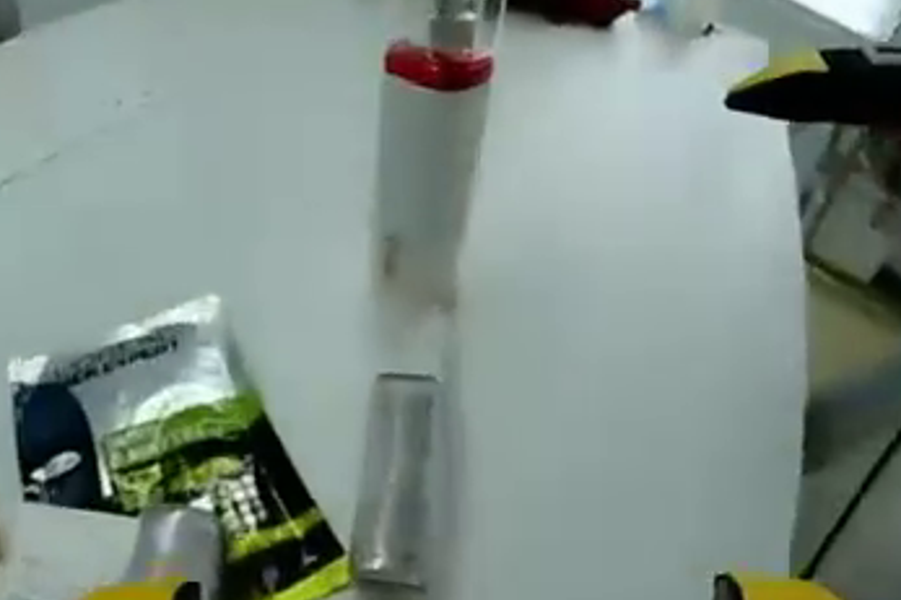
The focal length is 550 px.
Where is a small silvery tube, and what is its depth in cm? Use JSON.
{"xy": [393, 533], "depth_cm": 16.8}
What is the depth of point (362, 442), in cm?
22.3
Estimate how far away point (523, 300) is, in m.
0.299
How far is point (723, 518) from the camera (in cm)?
21.5
